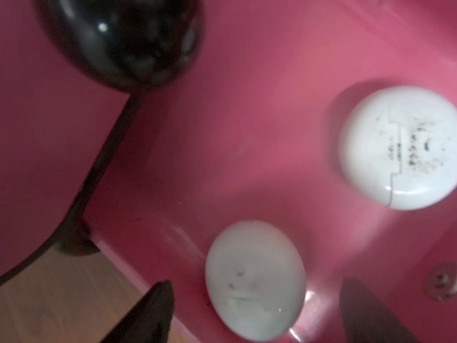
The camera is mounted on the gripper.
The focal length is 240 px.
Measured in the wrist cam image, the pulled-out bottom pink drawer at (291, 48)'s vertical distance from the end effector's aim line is 8 cm up.
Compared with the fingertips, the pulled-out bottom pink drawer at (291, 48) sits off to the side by 2 cm right.
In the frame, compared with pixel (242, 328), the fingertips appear higher.
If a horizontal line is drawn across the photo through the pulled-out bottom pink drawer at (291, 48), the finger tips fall below it.
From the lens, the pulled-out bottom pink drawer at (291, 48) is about 13 cm away.
